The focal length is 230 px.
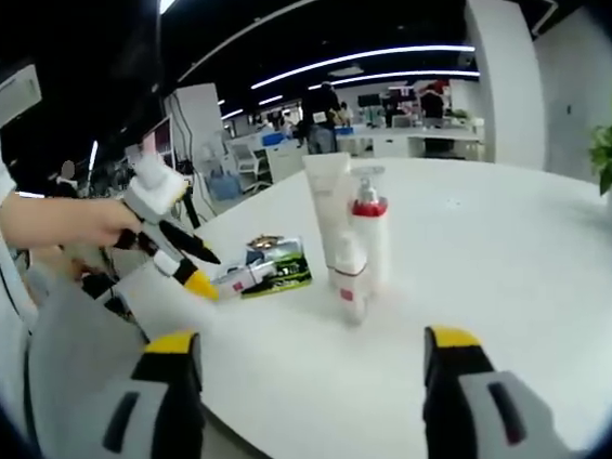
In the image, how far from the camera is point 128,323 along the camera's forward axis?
0.28m

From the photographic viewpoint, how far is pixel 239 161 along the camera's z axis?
11.423 ft

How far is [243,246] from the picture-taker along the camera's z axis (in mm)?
499

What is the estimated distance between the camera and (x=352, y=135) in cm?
252.4

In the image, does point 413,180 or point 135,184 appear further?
point 413,180

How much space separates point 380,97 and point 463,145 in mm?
2961

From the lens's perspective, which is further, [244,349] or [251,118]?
[251,118]

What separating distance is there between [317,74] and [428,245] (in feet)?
19.04

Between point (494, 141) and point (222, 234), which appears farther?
point (494, 141)

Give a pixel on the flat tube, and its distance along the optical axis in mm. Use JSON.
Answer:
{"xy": [244, 278], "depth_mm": 344}

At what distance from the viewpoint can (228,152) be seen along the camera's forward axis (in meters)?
3.56

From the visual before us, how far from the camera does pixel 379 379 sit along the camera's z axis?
180 millimetres

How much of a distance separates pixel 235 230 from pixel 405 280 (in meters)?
0.45

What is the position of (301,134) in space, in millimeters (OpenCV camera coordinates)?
(-57, -1146, 2581)

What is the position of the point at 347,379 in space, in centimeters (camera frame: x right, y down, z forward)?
(4.0, 15.0, 18.9)

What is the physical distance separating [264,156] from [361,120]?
3.18 metres

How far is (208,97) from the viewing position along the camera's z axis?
3.93 metres

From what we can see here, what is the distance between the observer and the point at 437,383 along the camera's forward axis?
6.0 centimetres
